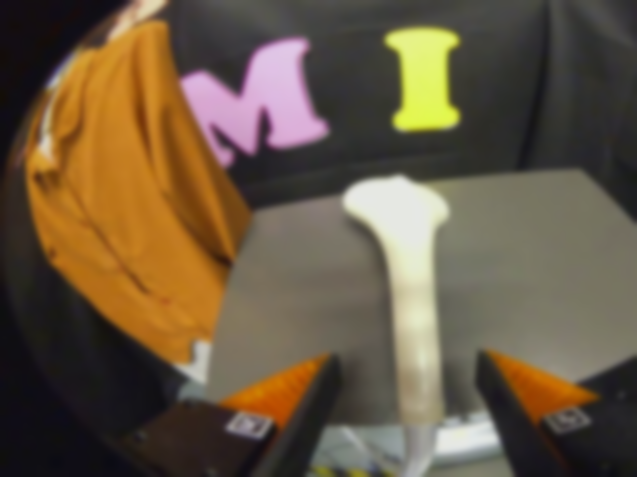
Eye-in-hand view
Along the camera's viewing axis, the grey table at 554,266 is 20 cm out.
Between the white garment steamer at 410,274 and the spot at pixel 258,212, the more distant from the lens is the spot at pixel 258,212.
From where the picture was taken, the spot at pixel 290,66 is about 51 cm away.
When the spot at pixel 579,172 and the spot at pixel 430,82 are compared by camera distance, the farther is the spot at pixel 430,82.
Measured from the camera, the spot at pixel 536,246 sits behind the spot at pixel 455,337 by 3 cm.
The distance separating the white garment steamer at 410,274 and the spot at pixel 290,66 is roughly 59 cm.
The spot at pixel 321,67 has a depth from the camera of 51 cm.
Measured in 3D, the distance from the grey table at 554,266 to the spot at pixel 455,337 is 14 cm.
